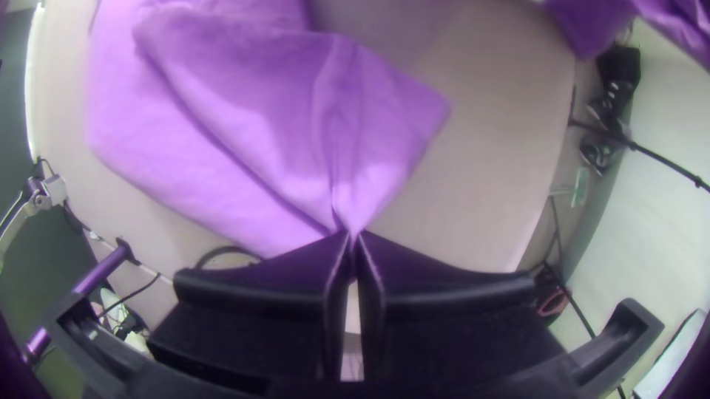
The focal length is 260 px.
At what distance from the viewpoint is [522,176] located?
0.206 m

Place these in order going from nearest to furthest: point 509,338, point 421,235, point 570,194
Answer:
1. point 509,338
2. point 421,235
3. point 570,194

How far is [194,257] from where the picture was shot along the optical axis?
0.280m

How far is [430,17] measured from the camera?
0.168 meters

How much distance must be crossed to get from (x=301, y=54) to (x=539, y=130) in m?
0.218

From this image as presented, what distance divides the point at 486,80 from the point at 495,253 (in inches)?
7.13

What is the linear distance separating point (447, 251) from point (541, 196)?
117 mm

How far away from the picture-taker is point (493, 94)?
0.184 metres

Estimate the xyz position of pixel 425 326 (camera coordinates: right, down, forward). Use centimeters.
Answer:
(1.2, 2.7, 3.6)

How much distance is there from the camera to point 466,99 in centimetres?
18.9

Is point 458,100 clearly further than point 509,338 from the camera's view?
Yes

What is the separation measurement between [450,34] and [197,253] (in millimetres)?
373

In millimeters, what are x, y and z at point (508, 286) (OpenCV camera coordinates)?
(27, 21, 36)

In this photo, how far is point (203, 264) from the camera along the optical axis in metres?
0.281

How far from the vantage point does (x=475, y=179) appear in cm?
21.2

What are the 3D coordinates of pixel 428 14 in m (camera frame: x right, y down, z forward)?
(0.057, -0.122, 0.168)

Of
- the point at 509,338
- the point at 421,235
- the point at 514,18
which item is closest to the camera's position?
the point at 509,338

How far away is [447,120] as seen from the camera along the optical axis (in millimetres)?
197

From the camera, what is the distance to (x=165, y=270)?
30.5 cm

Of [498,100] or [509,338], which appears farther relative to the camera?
[498,100]

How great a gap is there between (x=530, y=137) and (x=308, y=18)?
0.218 meters

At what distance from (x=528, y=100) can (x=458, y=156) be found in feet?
0.280

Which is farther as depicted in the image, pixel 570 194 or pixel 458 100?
pixel 570 194
